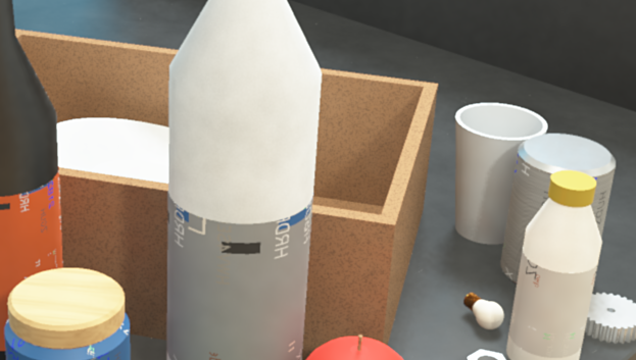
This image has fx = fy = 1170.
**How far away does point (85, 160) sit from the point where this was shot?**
The photo places point (85, 160) at a depth of 937 millimeters.

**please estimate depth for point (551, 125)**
The depth of point (551, 125) is 1231 millimeters.

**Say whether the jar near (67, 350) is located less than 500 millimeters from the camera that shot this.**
nope

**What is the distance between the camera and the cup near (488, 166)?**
The distance between the lens and the cup near (488, 166) is 953 millimeters.

